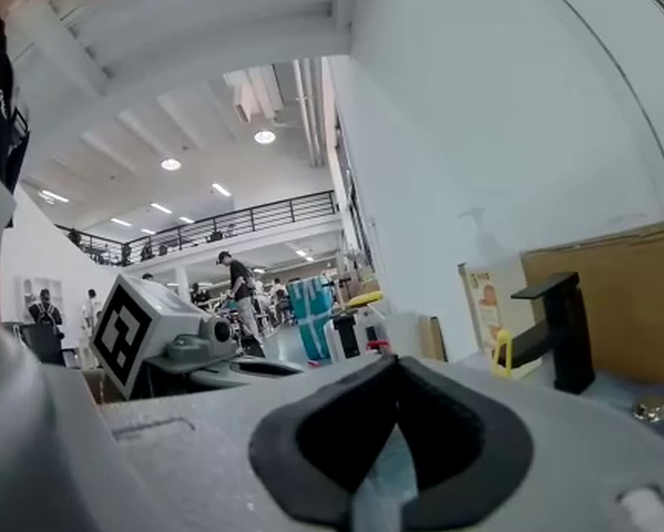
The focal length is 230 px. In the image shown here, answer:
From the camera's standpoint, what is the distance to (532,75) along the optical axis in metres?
0.229

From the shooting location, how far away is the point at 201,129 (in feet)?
17.041

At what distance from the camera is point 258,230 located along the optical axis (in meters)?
6.751

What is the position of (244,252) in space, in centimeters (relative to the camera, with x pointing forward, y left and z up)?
(673.4, 252.5, 36.7)

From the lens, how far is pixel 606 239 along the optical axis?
0.173 metres

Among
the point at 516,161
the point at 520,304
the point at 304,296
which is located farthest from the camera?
the point at 304,296

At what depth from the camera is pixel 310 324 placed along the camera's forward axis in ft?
8.668

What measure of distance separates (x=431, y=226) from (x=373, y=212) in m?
1.212

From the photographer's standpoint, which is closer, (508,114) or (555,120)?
(555,120)

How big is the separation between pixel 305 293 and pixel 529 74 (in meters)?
2.584

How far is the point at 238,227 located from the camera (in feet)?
22.703

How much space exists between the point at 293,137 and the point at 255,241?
3100 millimetres

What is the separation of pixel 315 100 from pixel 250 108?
160.0 centimetres

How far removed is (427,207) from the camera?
34.98 inches

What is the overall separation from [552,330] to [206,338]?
36.9cm

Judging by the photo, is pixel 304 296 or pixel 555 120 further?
pixel 304 296

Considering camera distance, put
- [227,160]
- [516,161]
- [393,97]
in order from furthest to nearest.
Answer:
[227,160]
[393,97]
[516,161]

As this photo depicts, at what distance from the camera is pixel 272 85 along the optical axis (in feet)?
14.268

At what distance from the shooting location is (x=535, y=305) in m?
0.298

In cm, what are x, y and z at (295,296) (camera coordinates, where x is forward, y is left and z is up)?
(266.6, 41.7, -34.5)

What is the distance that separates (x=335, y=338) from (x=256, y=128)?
6101mm

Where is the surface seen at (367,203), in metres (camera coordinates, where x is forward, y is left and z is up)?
(2.213, -0.336, 0.624)

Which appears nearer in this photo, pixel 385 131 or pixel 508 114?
pixel 508 114
